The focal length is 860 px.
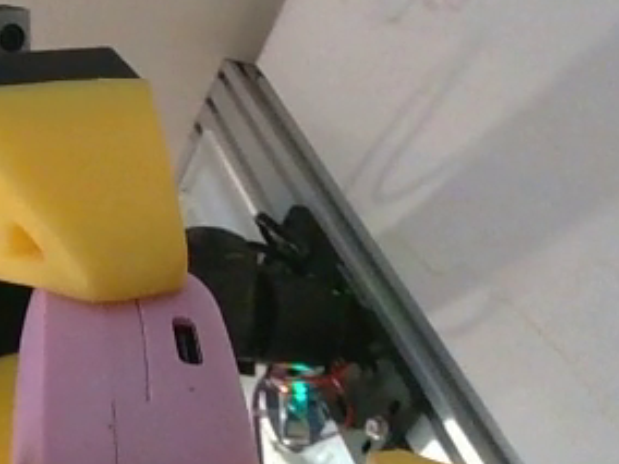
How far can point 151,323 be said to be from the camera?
0.100m

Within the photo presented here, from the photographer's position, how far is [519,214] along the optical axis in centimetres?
48.2

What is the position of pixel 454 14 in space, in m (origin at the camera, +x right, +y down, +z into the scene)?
(0.089, -0.136, 0.547)

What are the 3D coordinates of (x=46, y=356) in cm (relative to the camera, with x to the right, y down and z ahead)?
(-2.9, 1.4, 9.2)

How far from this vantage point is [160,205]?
0.352ft

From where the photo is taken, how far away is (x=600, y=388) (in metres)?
0.427

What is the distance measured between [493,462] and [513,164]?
159mm

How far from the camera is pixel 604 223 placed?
438mm

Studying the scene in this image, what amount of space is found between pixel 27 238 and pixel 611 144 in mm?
383

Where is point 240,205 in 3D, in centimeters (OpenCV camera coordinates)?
(-6.0, -2.3, 74.0)

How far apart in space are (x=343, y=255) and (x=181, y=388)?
506mm

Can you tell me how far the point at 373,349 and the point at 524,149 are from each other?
0.527 ft

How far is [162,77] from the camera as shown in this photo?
78.8 cm

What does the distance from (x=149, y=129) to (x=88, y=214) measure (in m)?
0.015

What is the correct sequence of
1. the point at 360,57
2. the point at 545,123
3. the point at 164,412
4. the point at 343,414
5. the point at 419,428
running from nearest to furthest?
the point at 164,412 → the point at 545,123 → the point at 419,428 → the point at 343,414 → the point at 360,57

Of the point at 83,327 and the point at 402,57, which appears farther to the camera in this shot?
the point at 402,57

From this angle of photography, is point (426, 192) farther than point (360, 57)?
No

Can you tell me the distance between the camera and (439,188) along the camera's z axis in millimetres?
537

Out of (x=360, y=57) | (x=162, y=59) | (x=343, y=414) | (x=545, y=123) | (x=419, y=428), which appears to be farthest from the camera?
(x=162, y=59)

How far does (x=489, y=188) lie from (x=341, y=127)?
0.160 metres

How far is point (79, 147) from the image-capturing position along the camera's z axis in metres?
0.104

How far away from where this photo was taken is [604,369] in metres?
0.428

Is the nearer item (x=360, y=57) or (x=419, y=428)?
(x=419, y=428)
